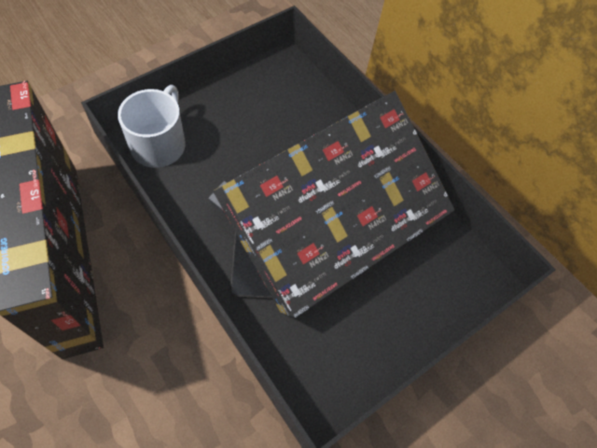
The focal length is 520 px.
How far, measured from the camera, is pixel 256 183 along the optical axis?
2.178ft

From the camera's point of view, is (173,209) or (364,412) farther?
(173,209)

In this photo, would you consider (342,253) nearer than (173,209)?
Yes

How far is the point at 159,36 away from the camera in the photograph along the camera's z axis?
2.162 metres

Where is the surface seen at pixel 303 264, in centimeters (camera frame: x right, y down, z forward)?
(0.7, 5.3, 68.2)

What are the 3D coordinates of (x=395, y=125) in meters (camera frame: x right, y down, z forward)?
(0.137, -0.138, 0.739)

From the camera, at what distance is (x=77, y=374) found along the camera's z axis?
67.1cm

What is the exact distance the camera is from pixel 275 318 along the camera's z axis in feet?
2.372

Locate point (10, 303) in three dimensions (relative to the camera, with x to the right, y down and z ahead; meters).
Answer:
(-0.284, 0.079, 0.506)

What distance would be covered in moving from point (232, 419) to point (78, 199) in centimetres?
39.2

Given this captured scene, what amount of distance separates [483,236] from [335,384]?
317 millimetres

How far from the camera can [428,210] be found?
752 millimetres

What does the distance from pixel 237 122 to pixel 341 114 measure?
179 mm

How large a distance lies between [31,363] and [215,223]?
12.25 inches

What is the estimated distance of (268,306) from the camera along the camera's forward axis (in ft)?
2.395

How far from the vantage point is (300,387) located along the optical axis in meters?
0.682

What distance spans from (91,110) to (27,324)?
381mm

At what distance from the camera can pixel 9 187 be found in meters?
0.566

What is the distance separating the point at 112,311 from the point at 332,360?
1.014 feet

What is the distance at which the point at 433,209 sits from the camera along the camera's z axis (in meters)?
0.755
